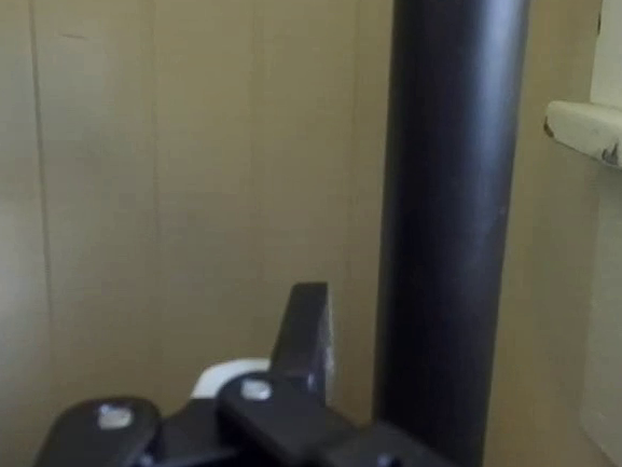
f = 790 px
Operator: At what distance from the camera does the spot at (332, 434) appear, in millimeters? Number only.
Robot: 100
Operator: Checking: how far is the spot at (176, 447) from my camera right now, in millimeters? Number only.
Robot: 115
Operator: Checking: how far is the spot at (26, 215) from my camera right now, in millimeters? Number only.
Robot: 625
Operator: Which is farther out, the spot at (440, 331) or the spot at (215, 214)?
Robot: spot at (215, 214)
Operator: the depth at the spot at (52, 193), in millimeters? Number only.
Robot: 622
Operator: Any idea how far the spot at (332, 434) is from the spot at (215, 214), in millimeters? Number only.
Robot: 554
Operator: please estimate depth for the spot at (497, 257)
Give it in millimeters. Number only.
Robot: 194
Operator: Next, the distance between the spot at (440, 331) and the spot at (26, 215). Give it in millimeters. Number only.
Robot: 495
